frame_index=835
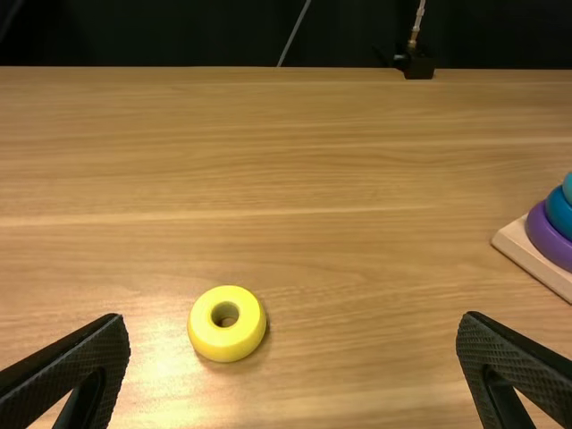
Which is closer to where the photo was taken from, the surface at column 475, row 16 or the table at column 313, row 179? The table at column 313, row 179
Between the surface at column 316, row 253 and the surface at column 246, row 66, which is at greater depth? The surface at column 246, row 66
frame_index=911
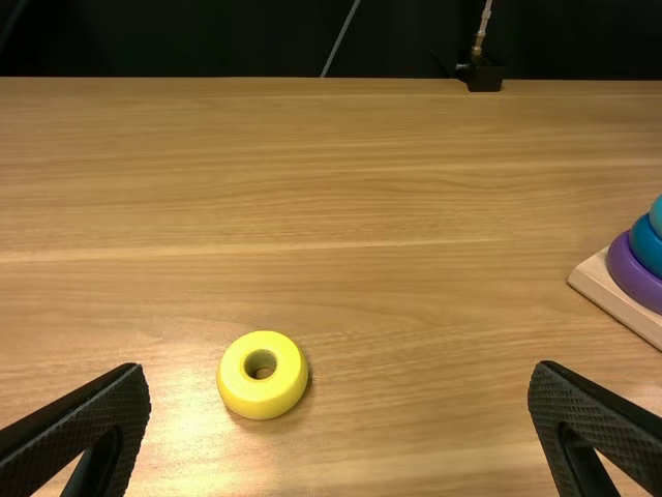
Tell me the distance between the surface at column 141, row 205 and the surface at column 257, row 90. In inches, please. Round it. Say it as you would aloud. Ten inches
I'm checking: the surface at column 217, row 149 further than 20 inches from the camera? No
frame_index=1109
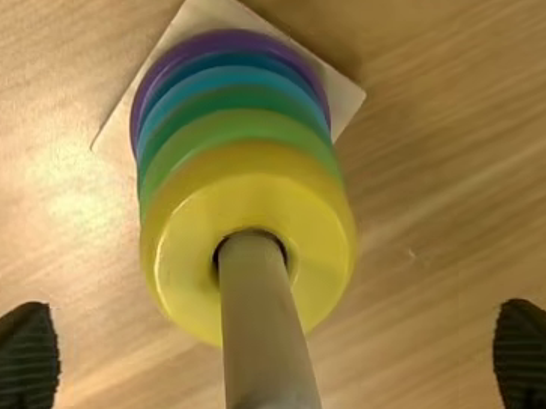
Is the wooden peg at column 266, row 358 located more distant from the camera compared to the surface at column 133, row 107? No
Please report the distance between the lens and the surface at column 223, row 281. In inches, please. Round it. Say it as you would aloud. Five inches
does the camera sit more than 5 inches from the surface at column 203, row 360 Yes
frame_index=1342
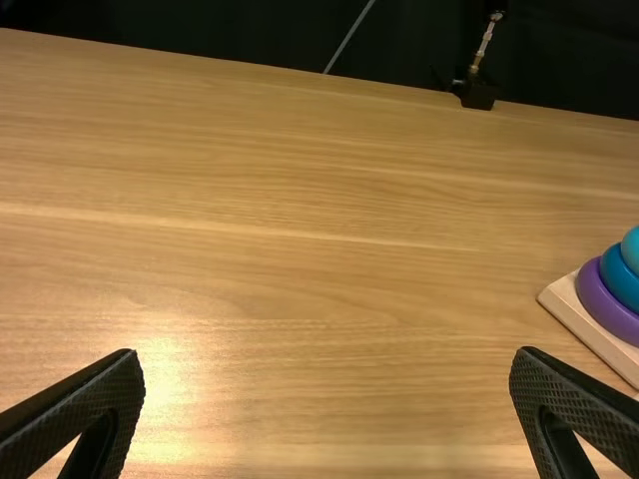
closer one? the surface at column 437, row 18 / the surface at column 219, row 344 The surface at column 219, row 344
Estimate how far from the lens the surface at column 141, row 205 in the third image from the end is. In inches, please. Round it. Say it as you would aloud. Fourteen inches
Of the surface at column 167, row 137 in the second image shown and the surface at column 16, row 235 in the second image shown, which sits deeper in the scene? The surface at column 167, row 137 in the second image shown
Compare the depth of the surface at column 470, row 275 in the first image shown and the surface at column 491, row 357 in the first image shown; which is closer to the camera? The surface at column 491, row 357 in the first image shown
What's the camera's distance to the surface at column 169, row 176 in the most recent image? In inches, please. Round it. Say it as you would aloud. Thirteen inches
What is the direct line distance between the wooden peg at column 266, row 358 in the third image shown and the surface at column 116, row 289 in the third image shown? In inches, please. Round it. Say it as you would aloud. Eight inches
